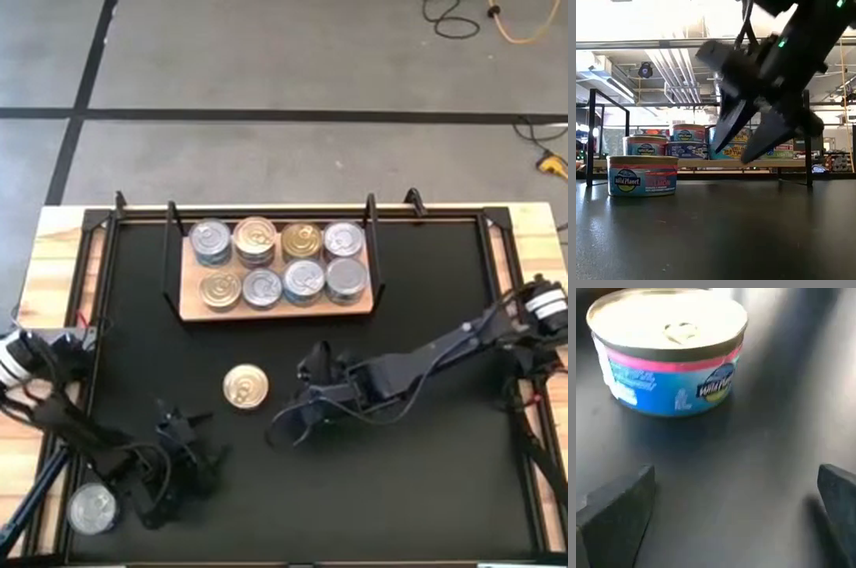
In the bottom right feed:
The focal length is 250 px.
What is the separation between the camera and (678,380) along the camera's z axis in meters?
0.123

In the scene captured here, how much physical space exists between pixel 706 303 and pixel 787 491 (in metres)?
0.115

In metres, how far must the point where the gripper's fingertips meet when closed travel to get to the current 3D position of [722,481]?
0.012

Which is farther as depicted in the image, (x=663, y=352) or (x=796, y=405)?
(x=796, y=405)

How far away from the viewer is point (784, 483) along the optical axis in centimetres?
12.1

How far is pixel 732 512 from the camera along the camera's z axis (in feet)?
0.355

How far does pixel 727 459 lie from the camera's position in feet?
0.418

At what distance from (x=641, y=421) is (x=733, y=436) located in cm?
5.2

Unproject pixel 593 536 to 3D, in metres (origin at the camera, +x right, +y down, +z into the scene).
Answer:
(-0.030, 0.027, 0.061)

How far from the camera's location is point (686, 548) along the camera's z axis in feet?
0.315

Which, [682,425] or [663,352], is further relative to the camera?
[682,425]

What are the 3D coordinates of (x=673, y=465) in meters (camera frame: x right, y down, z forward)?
(-0.021, 0.018, 0.122)

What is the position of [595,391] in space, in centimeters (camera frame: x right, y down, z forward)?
(-7.4, -2.2, 15.4)

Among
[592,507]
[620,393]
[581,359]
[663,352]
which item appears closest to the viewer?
[592,507]

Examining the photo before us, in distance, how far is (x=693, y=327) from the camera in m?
0.129

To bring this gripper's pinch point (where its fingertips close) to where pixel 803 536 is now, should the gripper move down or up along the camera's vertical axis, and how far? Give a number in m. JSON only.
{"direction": "down", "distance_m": 0.025}

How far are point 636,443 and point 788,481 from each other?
7.9 cm

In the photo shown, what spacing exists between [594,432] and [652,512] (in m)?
0.057

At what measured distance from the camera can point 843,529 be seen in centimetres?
8.9

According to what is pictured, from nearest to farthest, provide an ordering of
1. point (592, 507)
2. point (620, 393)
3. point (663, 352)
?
point (592, 507) < point (663, 352) < point (620, 393)

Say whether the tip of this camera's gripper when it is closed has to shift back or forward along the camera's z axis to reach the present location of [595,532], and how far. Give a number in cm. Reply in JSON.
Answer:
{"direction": "back", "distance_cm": 4.7}

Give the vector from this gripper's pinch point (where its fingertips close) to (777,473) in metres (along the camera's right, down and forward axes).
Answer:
(0.021, 0.002, 0.015)

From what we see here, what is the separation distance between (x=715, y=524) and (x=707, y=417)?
0.208 ft

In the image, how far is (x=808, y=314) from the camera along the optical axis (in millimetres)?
271

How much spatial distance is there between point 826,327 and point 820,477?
0.200 meters

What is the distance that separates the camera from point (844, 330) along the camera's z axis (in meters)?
0.251

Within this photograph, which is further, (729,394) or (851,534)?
(729,394)
